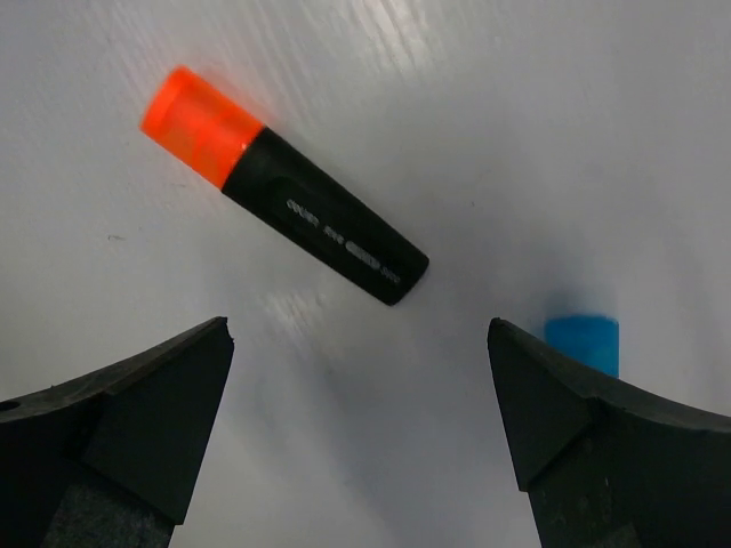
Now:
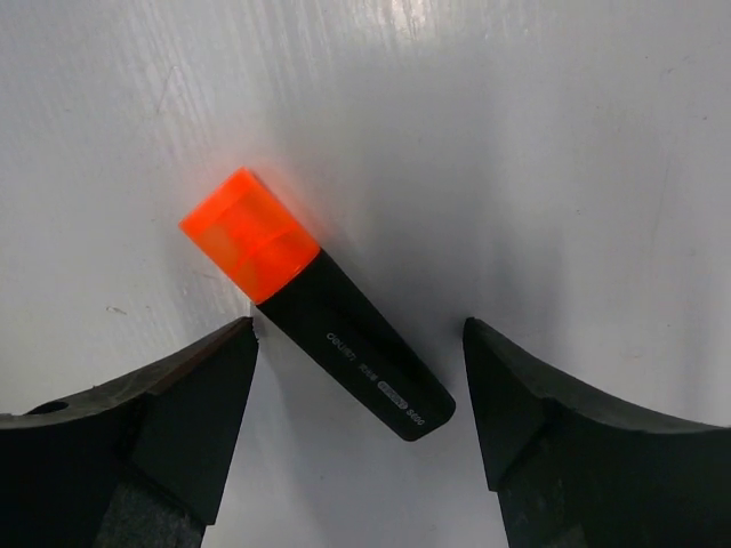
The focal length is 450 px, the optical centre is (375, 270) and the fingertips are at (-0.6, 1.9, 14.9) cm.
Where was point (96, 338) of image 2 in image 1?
[105, 269]
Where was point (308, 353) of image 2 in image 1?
[278, 229]
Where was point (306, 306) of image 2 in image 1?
[261, 179]
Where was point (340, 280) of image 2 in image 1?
[289, 153]
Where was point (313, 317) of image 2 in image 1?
[270, 189]
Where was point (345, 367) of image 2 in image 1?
[312, 233]
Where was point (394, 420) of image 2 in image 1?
[370, 283]
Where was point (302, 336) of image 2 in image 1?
[265, 210]
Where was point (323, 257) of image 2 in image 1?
[270, 134]
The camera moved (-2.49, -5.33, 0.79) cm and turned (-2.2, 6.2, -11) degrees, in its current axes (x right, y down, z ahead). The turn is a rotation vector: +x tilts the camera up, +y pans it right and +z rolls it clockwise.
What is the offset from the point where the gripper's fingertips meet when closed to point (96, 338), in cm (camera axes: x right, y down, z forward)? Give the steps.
Same point in image 1: (105, 269)
Lens distortion: small
Without the rotation = (105, 269) rotated by (2.2, -6.2, 11) degrees = (41, 191)
Disparity in y = 191 - 338 = -147 px
Pixels from centre = 191 - 270 = -79 px
Depth = (focal length * move down - pixels from centre * move ahead) / disparity = (450 * (-5.33) - (-79) * 0.79) / (-147) = (-2398.5 - (-62.41)) / (-147) = -2336.09 / (-147) = 15.9 cm
Right of the camera = (x - centre x) * depth / focal length = (96 - 375) * 15.9 / 450 = -9.9 cm
Down from the camera = (y - centre y) * depth / focal length = (338 - 270) * 15.9 / 450 = 2.4 cm
From the fingertips = (right, down, depth) - fingertips = (-9.9, 2.4, 15.9) - (-0.6, 1.9, 14.9) = (-9.3, 0.5, 1.0) cm
Would closing now pinch that exact spot? no
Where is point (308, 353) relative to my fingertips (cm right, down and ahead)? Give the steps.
Same point in image 1: (278, 229)
Lens distortion: small
Without the rotation = (278, 229) rotated by (2.2, -6.2, 11) degrees = (237, 187)
Disparity in y = 187 - 353 = -166 px
Pixels from centre = 187 - 270 = -83 px
Depth = (focal length * move down - pixels from centre * move ahead) / disparity = (450 * (-5.33) - (-83) * 0.79) / (-166) = (-2398.5 - (-65.57)) / (-166) = -2332.93 / (-166) = 14.1 cm
Right of the camera = (x - centre x) * depth / focal length = (308 - 375) * 14.1 / 450 = -2.1 cm
Down from the camera = (y - centre y) * depth / focal length = (353 - 270) * 14.1 / 450 = 2.6 cm
From the fingertips = (right, down, depth) - fingertips = (-2.1, 2.6, 14.1) - (-0.6, 1.9, 14.9) = (-1.5, 0.7, -0.8) cm
Would closing now pinch that exact spot? yes
